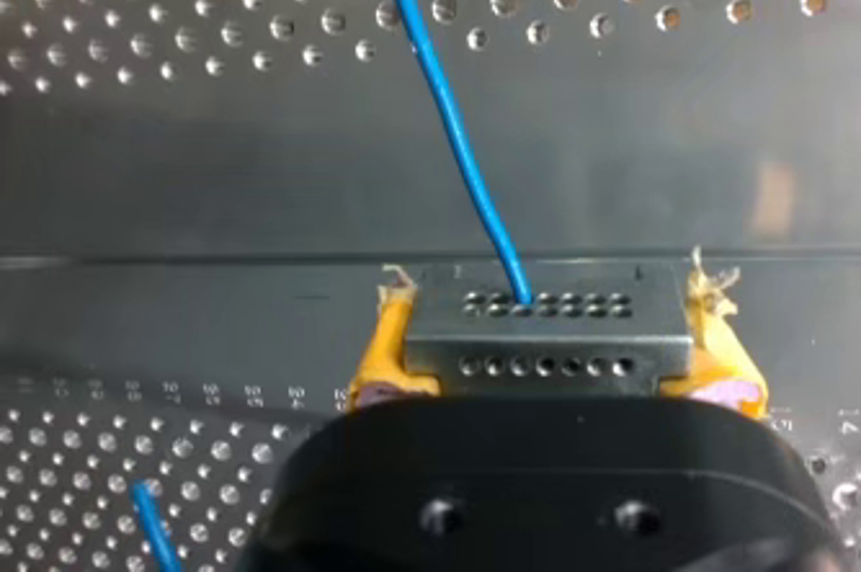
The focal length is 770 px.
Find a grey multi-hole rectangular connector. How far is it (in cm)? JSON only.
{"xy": [596, 341], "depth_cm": 11.1}
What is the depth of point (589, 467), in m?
0.08
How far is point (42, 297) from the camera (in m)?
0.33
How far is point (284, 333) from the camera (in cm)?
29.7
